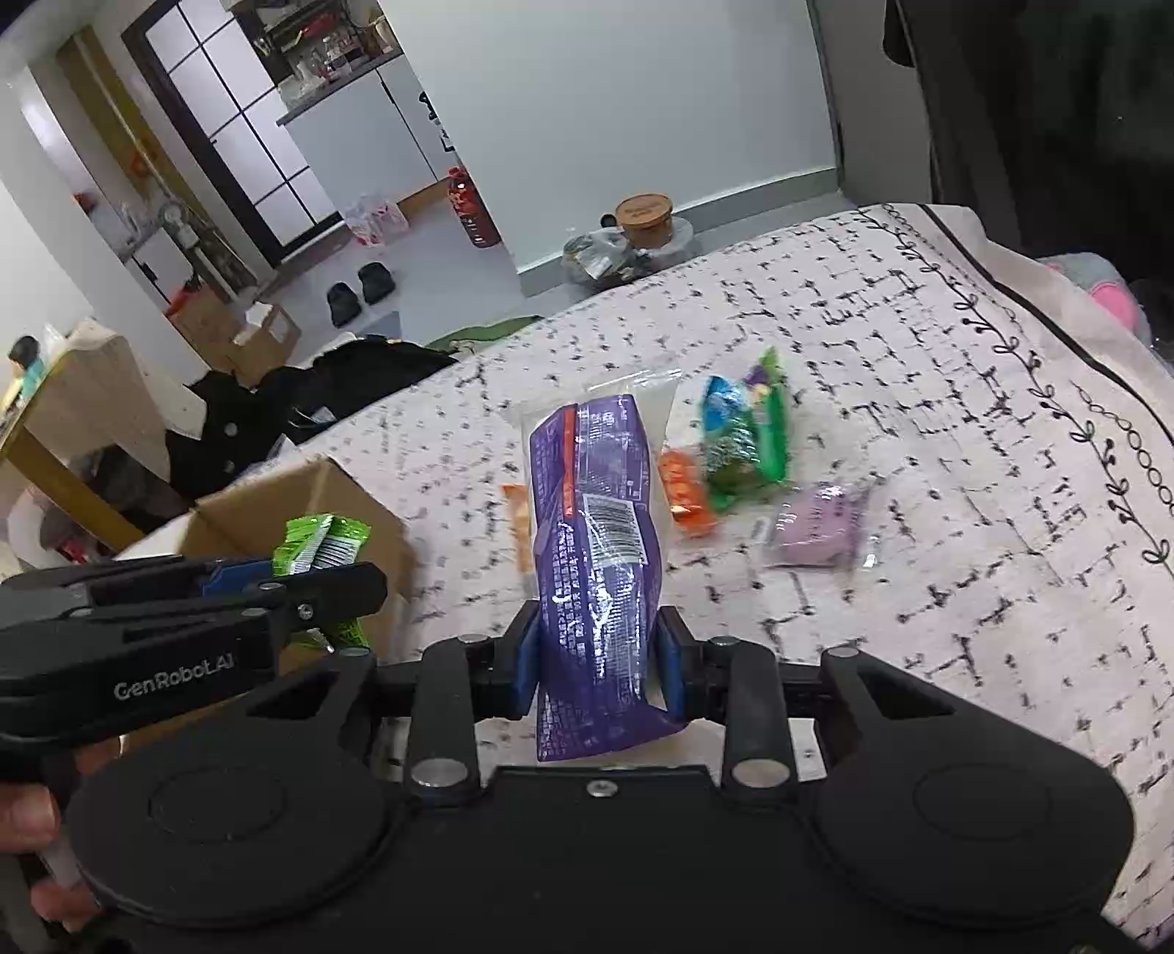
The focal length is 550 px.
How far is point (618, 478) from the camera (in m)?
0.145
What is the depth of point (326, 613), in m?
0.149
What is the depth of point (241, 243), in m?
2.439
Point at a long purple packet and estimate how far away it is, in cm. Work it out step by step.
Location: (596, 551)
Endpoints: (538, 583), (660, 569)
Apparent size = √((660 − 538)² + (583 − 569)²) = 123 px
Real size ≈ 3.1 cm
Distance = focal length × real size ÷ apparent size = 550 × 3.1 ÷ 123 = 13.9 cm
